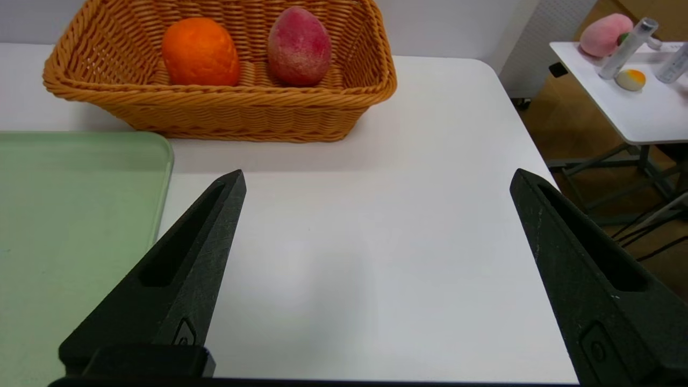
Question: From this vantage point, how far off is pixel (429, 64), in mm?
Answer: 503 mm

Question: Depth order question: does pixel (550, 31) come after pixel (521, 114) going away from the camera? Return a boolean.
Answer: False

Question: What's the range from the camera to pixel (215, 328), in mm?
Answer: 260 mm

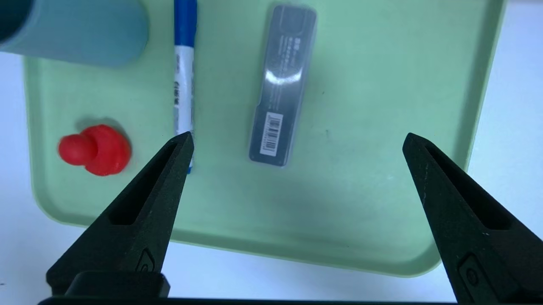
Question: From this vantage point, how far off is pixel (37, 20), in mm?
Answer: 138 mm

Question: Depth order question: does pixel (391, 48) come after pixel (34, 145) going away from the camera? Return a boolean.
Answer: False

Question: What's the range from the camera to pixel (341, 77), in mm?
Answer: 222 mm

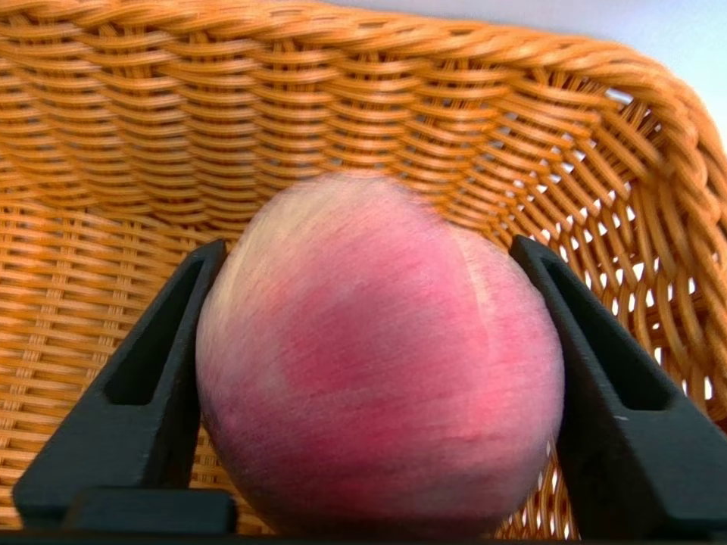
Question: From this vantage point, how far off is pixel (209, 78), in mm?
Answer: 143 mm

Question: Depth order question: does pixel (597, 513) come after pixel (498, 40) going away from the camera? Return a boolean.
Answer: False

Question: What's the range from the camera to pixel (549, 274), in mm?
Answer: 115 mm

